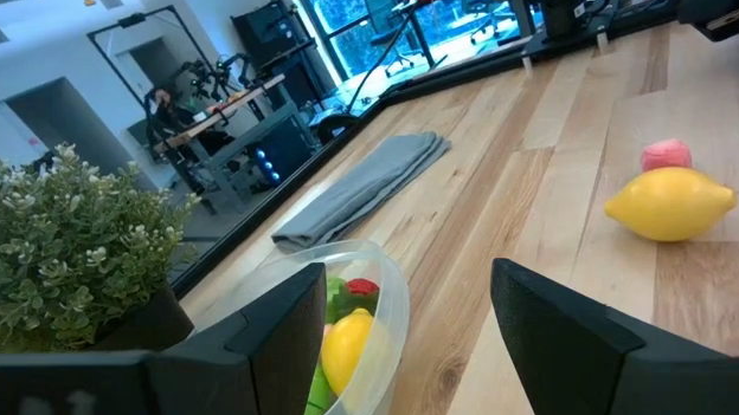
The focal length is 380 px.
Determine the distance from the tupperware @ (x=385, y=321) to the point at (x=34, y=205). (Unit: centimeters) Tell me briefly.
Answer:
Around 26.2 cm.
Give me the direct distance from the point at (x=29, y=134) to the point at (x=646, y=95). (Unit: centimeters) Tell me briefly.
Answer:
Straight line: 453.6 cm.
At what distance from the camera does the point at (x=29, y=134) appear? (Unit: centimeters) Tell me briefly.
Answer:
Estimated at 341.7 cm.
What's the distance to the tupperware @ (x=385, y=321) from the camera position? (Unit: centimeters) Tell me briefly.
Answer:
22.6 cm.
